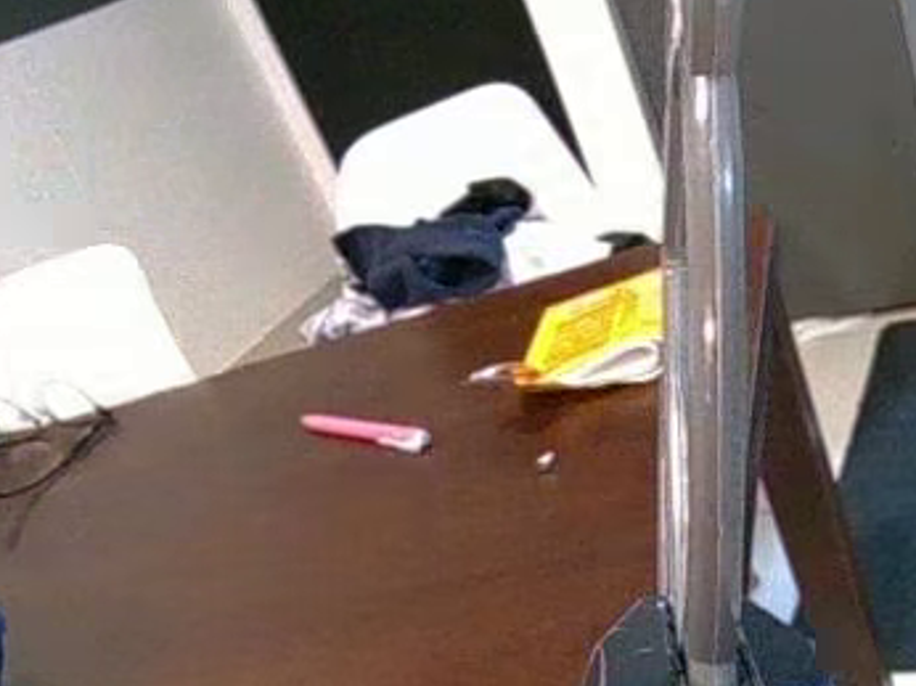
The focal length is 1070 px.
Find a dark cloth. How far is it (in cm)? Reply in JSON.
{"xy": [440, 260], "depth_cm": 105.1}
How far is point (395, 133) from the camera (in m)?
1.226
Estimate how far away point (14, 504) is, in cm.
80.6
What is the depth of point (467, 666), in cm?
41.9
